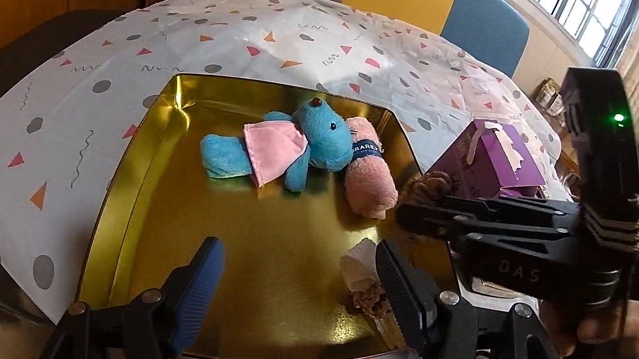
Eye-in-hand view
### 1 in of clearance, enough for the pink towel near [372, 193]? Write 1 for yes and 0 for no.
0

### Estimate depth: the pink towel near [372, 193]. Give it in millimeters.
258 mm.

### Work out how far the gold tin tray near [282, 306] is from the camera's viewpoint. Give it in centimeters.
19.6 cm.

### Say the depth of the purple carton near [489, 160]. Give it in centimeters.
21.3 cm.

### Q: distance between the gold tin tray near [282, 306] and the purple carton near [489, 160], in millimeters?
223 mm.

